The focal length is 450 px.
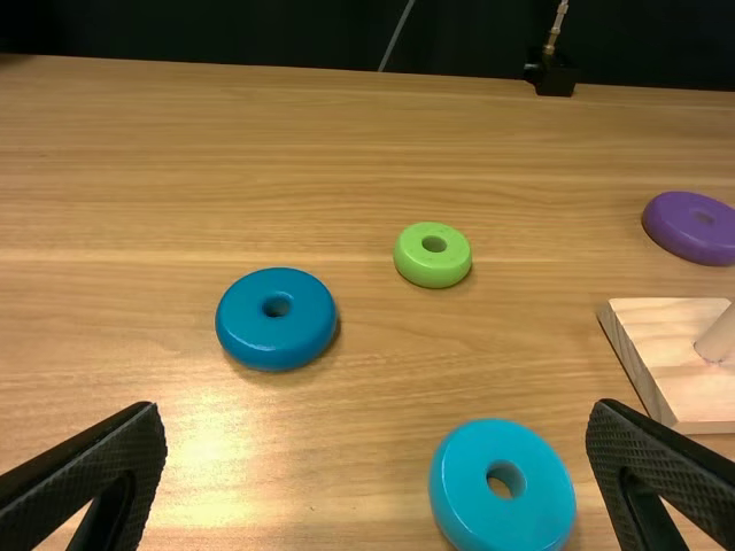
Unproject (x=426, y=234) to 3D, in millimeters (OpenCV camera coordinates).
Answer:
(37, -26, 305)

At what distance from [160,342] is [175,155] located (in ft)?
0.681

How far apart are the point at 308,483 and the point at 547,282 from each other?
204mm

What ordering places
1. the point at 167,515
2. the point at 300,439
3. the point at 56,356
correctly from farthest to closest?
the point at 56,356 → the point at 300,439 → the point at 167,515

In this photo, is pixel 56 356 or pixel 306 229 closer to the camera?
pixel 56 356

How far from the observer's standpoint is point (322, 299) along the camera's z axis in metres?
0.255

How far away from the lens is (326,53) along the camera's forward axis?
567 millimetres

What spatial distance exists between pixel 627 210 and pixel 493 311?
18.8cm

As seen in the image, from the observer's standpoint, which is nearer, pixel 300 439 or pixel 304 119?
pixel 300 439

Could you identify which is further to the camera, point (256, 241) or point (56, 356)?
point (256, 241)

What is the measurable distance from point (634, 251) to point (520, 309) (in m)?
0.124

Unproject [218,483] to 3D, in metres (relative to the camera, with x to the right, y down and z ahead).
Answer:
(-0.068, 0.093, 0.198)

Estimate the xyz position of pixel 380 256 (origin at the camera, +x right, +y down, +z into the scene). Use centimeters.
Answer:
(0.6, -1.2, 31.5)

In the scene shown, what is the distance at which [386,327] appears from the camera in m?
0.270

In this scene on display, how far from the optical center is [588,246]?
13.45 inches

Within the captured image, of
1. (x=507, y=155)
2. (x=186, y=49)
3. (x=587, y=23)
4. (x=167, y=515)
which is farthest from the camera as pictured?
(x=587, y=23)

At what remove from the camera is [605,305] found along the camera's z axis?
27.3 centimetres

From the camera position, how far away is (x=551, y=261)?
1.069ft

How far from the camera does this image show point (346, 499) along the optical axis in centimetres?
19.7

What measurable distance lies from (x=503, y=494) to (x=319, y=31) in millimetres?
545

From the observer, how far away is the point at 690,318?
26.7 cm

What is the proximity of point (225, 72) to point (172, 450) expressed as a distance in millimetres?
464

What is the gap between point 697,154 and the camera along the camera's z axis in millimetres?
470
